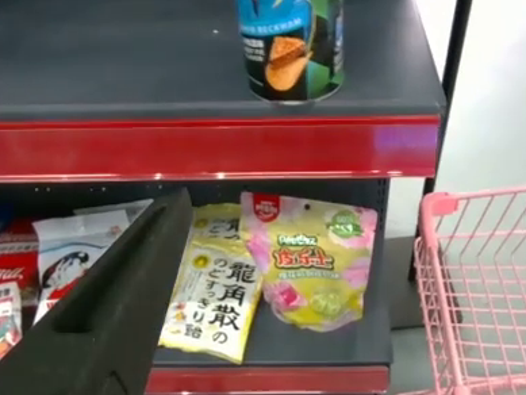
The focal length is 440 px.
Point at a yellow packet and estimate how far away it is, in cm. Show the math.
Position in the image: (307, 237)
Edge pixels: (253, 257), (368, 273)
Size in pixels = sqrt((368 - 253)**2 + (273 - 257)**2) = 116 px
True size ~ 14.8 cm
Depth = focal length * true size / size in pixels = 440 * 14.8 / 116 = 56.1 cm
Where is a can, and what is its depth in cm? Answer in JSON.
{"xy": [290, 4], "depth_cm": 22.9}
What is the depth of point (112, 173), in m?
0.292
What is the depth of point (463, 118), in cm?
181.1
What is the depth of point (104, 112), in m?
0.280
